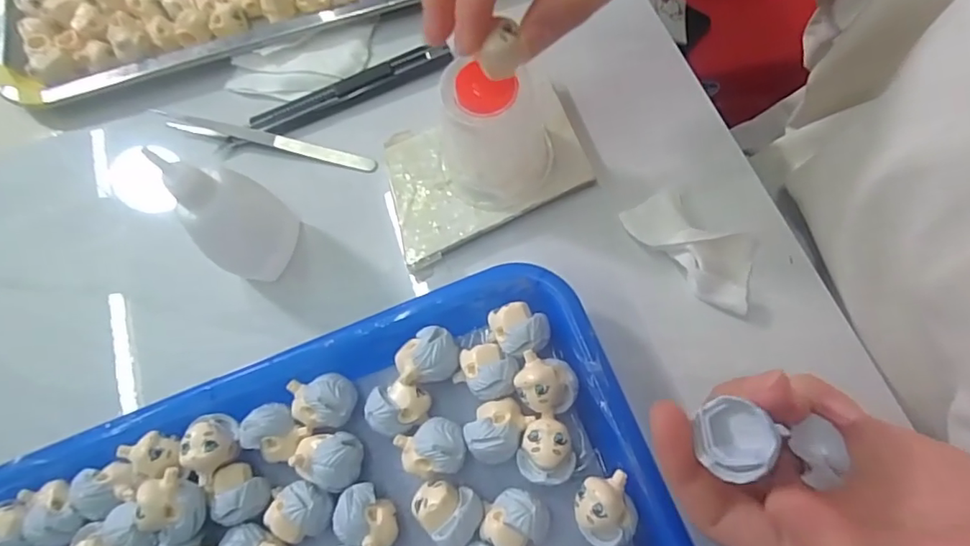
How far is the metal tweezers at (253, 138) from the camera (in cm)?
31.0
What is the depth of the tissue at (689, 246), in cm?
26.3
